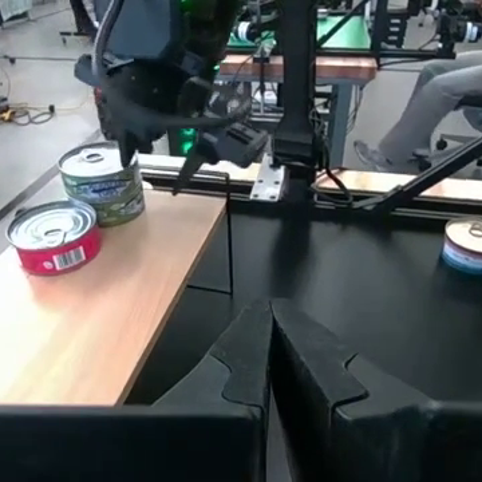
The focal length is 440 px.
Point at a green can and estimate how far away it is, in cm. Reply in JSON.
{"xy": [103, 184], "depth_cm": 44.8}
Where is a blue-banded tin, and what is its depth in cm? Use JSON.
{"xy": [474, 244], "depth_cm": 60.6}
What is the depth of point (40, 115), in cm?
366.4
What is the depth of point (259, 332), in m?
0.083
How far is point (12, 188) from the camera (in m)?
2.675
